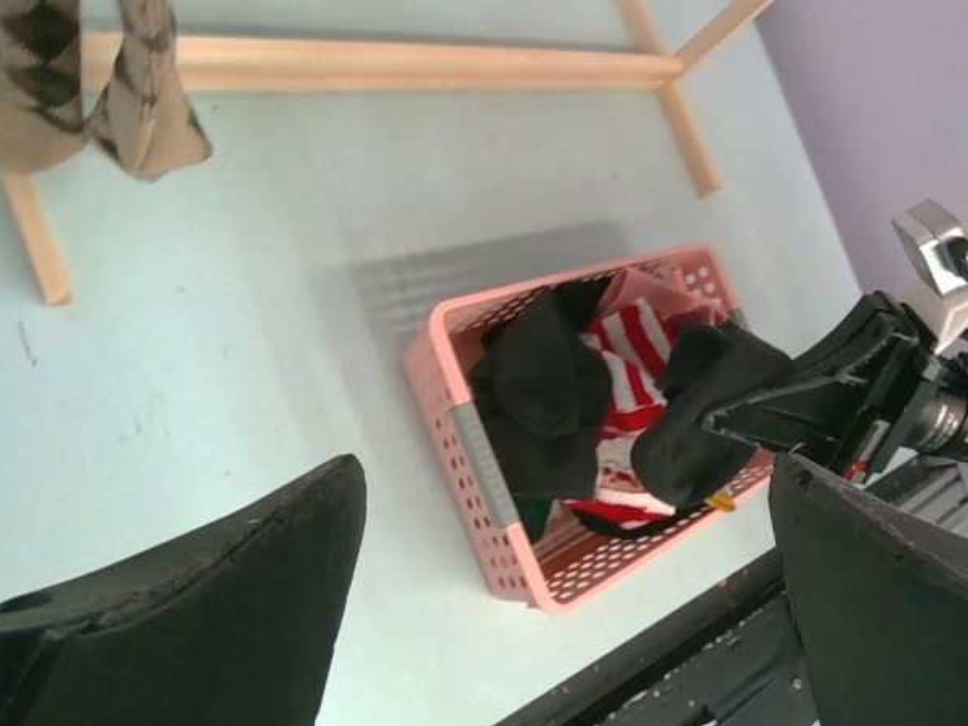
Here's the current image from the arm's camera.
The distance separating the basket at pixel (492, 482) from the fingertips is 278 mm.
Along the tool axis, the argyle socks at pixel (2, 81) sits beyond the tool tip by 223 mm.
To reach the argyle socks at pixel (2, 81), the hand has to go left.
